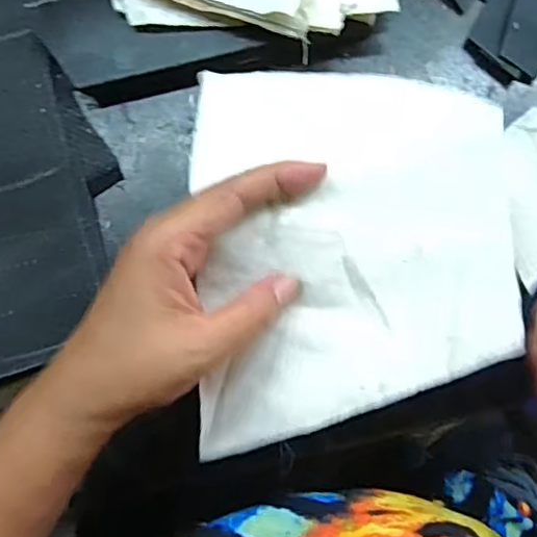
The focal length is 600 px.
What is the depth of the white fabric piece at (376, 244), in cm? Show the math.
Endpoints: (258, 72), (258, 450)
Real span ≈ 18.8 cm
Span in the image = 450 − 72 = 378 px
Depth = focal length × real span ÷ span in the image = 600 × 18.8 ÷ 378 = 29.8 cm
